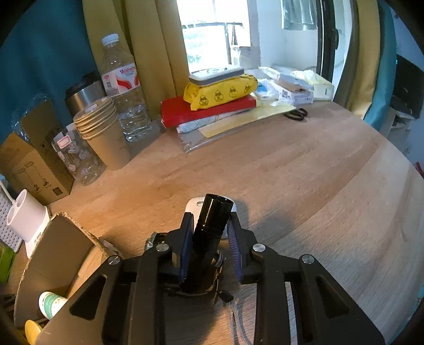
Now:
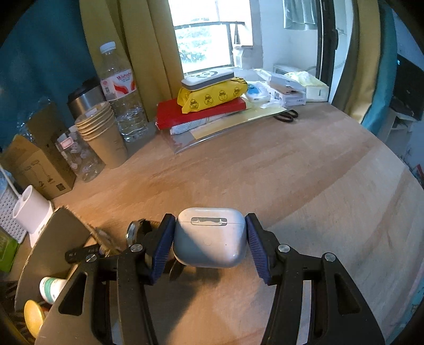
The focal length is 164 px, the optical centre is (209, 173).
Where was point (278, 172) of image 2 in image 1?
[297, 170]
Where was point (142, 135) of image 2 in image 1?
[145, 134]
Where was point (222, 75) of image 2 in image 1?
[232, 71]
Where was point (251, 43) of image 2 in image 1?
[248, 44]
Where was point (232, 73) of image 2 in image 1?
[242, 70]
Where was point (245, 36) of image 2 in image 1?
[242, 37]
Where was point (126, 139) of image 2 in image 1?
[128, 139]
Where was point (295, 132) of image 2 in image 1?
[307, 129]
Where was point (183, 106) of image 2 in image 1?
[192, 102]
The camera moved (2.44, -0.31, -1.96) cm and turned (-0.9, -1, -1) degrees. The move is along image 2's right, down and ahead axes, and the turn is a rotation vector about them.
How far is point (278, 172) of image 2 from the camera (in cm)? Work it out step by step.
Match in image 1: (297, 170)
Lens distortion: too large to triangulate
Depth by eye ≈ 21.2 cm
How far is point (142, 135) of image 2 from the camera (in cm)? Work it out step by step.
Match in image 1: (145, 134)
Lens distortion: too large to triangulate
Depth by eye ≈ 33.3 cm
